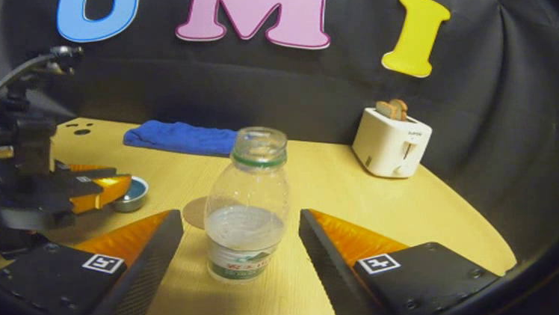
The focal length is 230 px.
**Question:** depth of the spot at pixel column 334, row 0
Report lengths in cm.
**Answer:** about 39.8 cm

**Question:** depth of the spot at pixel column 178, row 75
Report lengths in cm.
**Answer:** about 49.2 cm

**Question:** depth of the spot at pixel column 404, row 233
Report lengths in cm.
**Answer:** about 33.2 cm

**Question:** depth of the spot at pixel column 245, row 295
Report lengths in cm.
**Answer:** about 20.0 cm

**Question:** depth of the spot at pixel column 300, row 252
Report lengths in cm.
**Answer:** about 27.7 cm

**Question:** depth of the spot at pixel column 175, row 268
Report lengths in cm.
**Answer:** about 21.2 cm

